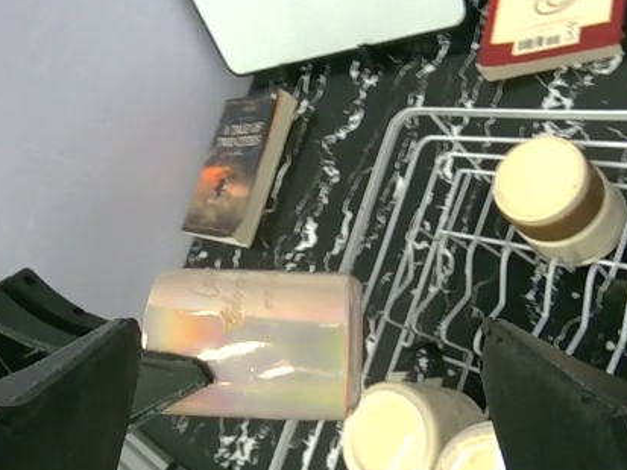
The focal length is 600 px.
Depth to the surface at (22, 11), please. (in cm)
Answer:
Its depth is about 71.9 centimeters.
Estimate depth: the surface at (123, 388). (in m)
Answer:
Close to 0.136 meters.
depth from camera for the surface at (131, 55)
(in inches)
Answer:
The surface at (131, 55) sits about 32.1 inches away.
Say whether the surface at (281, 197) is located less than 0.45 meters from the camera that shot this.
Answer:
No.
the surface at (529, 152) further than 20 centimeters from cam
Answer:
Yes.
